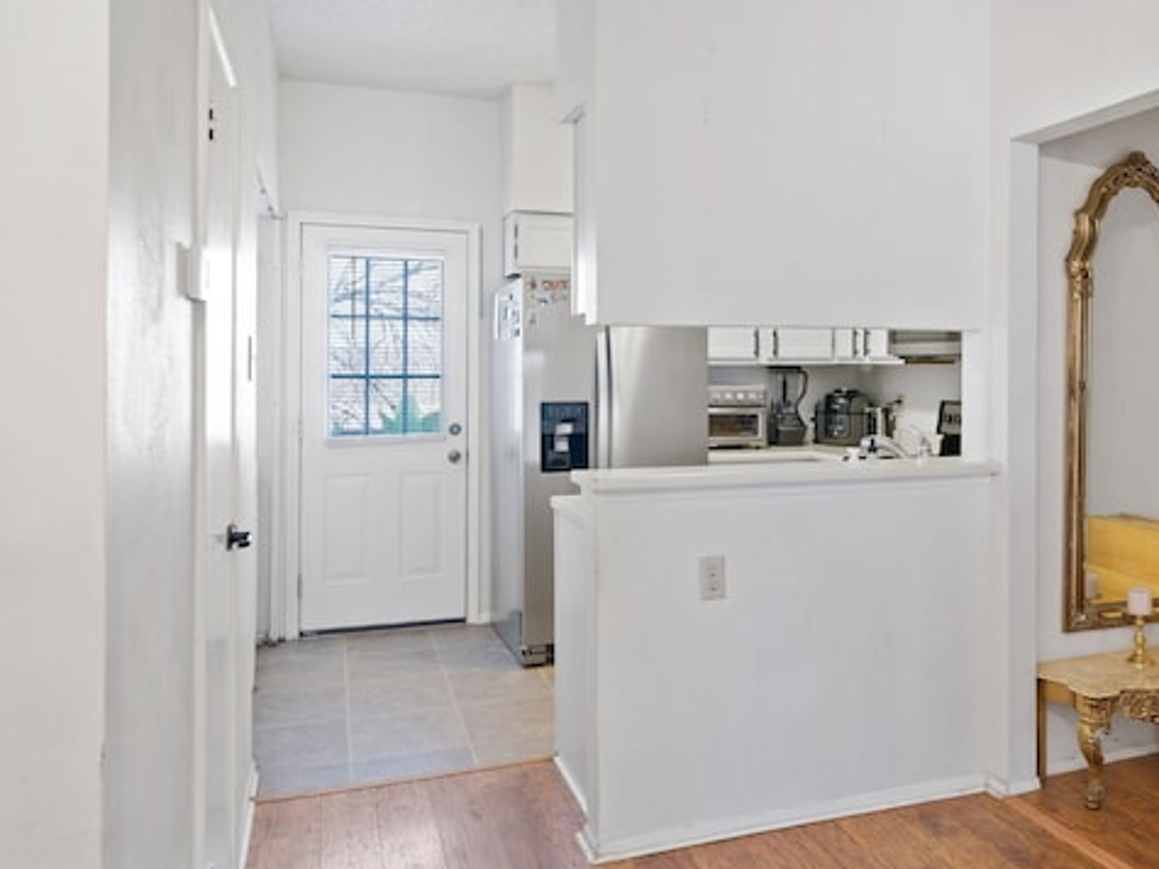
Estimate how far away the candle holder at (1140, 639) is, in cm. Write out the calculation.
Edge pixels: (1135, 617), (1143, 668)
Physical size: about 16.6 cm
Size in the image = sqrt((1143 - 1135)^2 + (668 - 617)^2) = 52 px
Focal length: about 980 px
Distance = focal length * physical size / size in the image = 980 * 16.6 / 52 = 312.8 cm
